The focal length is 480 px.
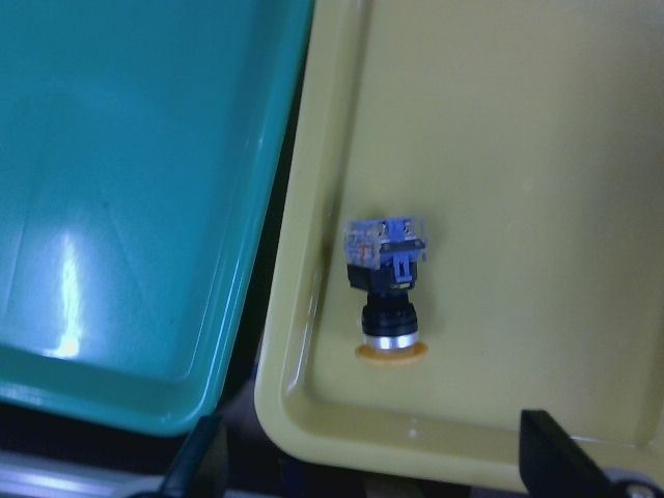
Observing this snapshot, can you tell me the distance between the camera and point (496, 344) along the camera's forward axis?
0.893 feet

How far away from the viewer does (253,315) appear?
26.5 centimetres

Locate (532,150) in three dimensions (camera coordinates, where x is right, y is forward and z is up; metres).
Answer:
(0.108, 0.266, 0.053)

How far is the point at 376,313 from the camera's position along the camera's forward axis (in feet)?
0.79

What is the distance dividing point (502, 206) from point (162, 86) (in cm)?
19.5

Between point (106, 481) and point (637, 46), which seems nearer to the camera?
point (106, 481)

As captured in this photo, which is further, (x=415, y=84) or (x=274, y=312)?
(x=415, y=84)

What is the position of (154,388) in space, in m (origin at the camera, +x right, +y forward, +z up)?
(-0.100, 0.260, -0.078)

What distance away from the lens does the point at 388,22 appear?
0.843 ft

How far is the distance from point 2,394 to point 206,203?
140mm

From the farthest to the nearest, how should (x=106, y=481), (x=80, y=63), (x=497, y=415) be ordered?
(x=497, y=415), (x=80, y=63), (x=106, y=481)

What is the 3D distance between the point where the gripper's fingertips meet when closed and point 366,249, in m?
0.09

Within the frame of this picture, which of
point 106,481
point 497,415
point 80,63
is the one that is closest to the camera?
point 106,481

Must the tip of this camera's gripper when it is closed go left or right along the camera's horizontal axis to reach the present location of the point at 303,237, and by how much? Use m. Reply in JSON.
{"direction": "left", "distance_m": 0.028}

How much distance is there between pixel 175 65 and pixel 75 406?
183 mm

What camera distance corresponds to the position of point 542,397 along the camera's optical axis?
0.904ft

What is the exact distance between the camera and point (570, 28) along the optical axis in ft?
0.86

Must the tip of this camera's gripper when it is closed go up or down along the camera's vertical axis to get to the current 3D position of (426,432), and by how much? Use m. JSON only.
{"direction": "down", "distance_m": 0.042}

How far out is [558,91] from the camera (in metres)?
0.27

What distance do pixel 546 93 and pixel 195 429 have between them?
9.58 inches

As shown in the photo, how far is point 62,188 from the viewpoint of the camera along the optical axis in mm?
255

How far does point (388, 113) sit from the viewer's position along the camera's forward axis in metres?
0.26

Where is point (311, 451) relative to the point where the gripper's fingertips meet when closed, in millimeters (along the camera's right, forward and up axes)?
(-24, 85, -45)

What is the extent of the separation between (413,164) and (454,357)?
0.364 ft

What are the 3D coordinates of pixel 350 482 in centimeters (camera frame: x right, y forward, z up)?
(0.7, 26.9, -13.3)

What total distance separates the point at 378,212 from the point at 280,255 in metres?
0.06

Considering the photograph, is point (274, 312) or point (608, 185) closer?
point (274, 312)
